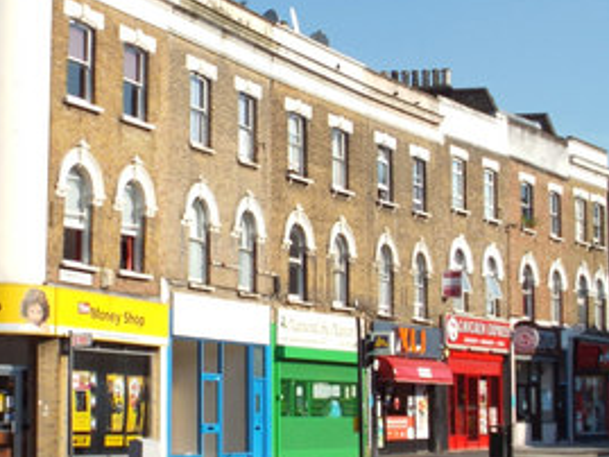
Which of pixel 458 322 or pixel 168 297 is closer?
pixel 168 297

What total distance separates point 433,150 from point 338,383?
973cm

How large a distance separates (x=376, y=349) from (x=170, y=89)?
9.04m

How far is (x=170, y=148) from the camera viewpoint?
119 feet

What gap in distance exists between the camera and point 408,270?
4748 cm

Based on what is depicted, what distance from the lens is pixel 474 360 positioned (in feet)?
170

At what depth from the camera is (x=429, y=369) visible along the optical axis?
47.4 meters

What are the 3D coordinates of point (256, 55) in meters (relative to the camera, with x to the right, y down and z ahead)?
(-1.24, -4.50, 40.05)

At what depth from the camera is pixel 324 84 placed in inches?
1709

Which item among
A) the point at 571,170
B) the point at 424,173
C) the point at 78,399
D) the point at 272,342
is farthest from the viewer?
the point at 571,170

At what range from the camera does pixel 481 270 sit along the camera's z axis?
5267 cm

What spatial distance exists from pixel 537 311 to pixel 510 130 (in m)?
6.78

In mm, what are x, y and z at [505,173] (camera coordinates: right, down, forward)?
(7099, -1959, 54831)

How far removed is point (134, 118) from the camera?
34631 millimetres

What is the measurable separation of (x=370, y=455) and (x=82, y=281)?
14.6 metres

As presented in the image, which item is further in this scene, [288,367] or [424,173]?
[424,173]

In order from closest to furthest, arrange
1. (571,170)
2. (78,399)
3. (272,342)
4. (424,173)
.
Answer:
1. (78,399)
2. (272,342)
3. (424,173)
4. (571,170)

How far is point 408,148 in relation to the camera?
158 feet

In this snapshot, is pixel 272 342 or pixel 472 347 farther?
pixel 472 347

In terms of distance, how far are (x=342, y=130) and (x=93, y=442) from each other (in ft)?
48.6

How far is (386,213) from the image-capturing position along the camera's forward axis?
46.3 meters

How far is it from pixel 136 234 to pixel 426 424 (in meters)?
17.0

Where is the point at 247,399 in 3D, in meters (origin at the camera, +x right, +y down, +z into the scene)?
(-1.43, 4.32, 39.03)
